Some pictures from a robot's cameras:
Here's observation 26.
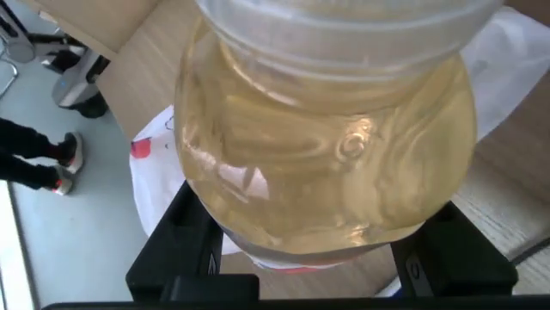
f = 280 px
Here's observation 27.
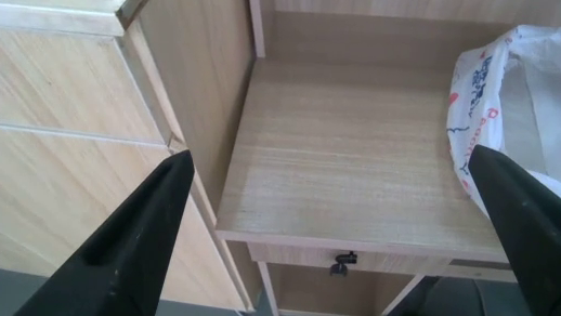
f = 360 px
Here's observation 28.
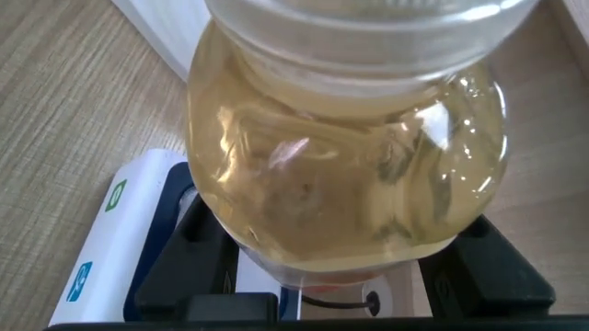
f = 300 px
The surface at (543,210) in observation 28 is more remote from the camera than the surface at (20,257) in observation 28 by 0.18 m.
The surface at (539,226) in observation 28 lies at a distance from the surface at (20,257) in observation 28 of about 0.41 m.
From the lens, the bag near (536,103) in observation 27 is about 0.53 m away.
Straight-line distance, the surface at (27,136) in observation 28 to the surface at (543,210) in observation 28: 0.43 m.
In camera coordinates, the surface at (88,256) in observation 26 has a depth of 1.41 m.
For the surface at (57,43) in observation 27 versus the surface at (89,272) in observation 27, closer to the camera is the surface at (89,272) in observation 27.
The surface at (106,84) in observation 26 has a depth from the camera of 0.49 m.
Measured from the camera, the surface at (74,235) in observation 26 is 1.49 m away.
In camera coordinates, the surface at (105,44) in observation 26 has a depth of 0.52 m.
